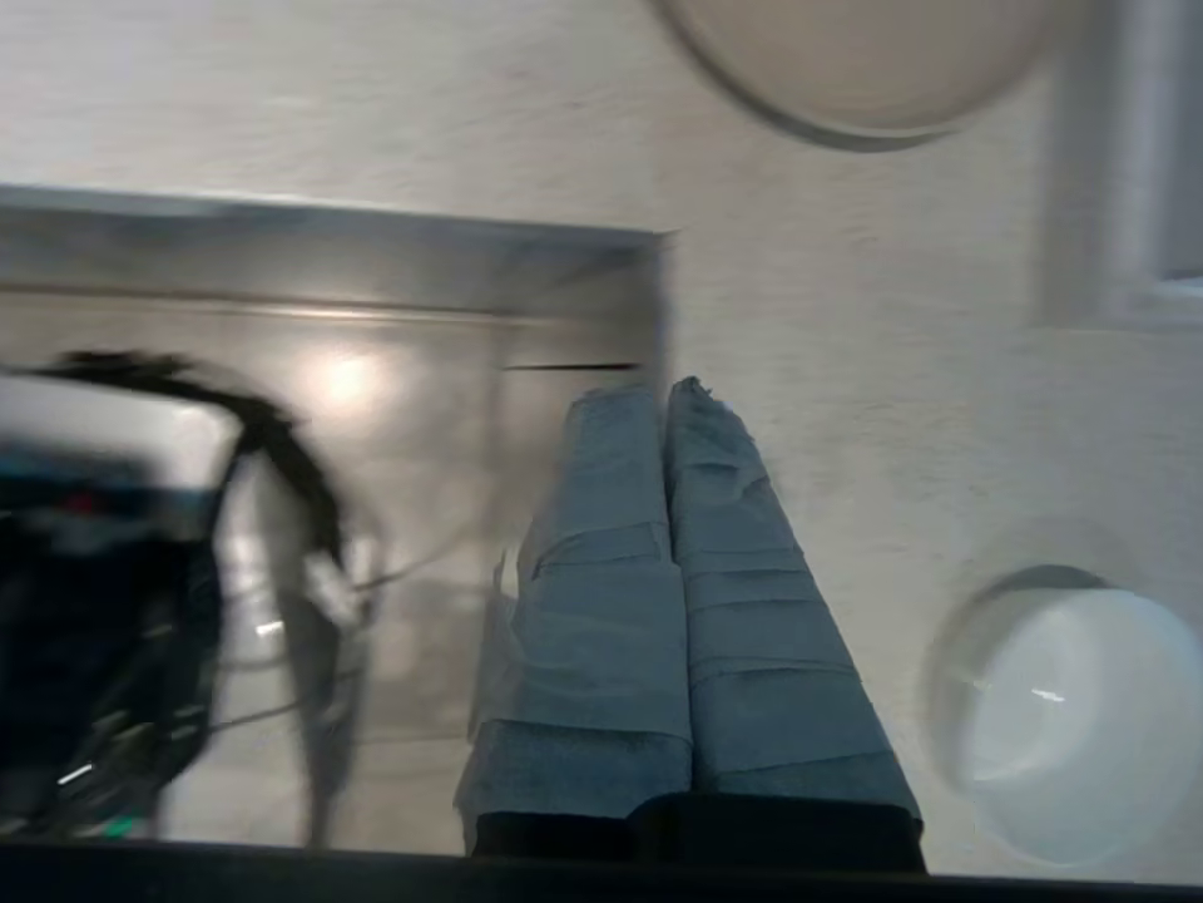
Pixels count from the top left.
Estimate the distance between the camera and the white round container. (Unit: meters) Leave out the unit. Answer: 0.379
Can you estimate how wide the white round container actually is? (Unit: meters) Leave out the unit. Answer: 0.138
